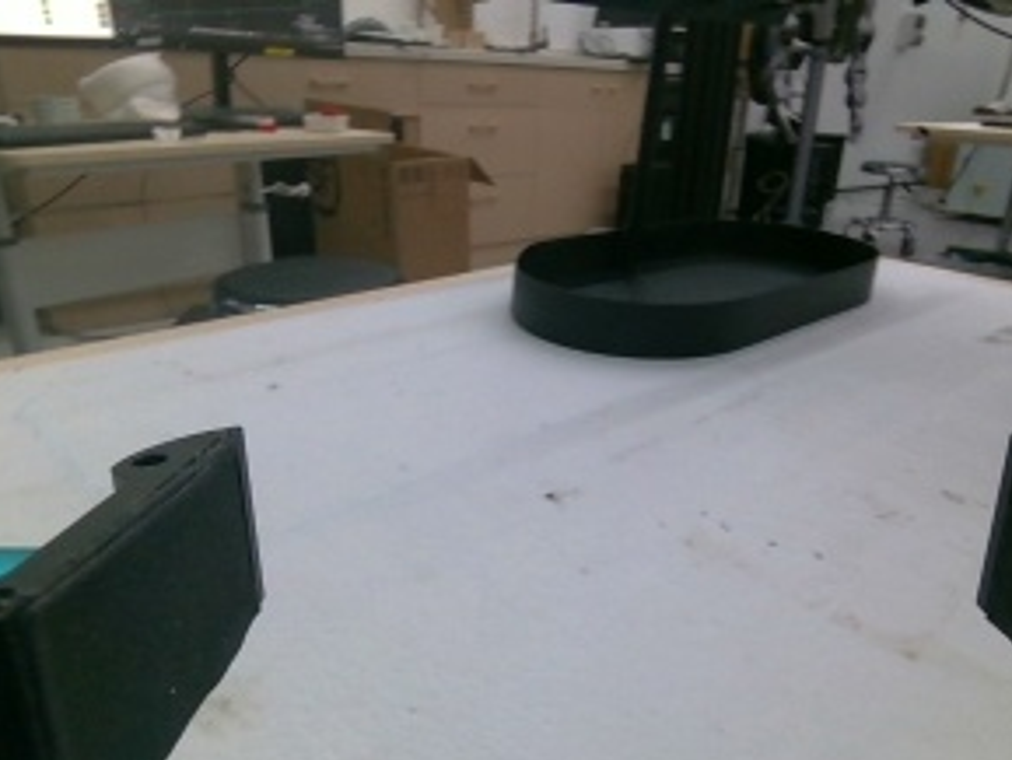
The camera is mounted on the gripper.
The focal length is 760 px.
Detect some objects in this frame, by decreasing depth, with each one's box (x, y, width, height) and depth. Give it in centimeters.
cardboard box: [924, 140, 35, 49], 410.6 cm
black round stool: [844, 161, 77, 95], 404.7 cm
cardboard box: [315, 144, 175, 136], 227.6 cm
black round stool: [214, 256, 189, 59], 124.8 cm
black oval tray: [511, 221, 368, 136], 53.6 cm

